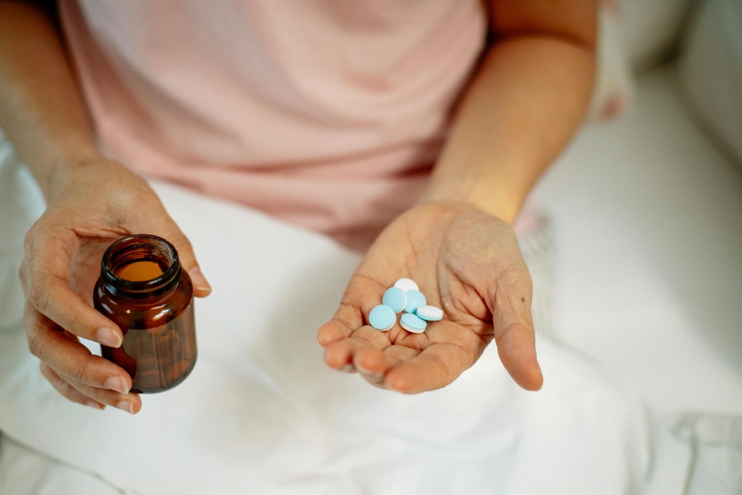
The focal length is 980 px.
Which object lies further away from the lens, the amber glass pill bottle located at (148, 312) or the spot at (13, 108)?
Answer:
the spot at (13, 108)
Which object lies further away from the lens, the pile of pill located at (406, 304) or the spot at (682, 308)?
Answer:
the spot at (682, 308)
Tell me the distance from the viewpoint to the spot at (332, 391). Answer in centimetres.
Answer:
53.0 centimetres
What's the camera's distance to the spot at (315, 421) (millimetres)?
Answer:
522 millimetres
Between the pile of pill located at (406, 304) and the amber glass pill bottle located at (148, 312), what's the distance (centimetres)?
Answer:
12.5 centimetres
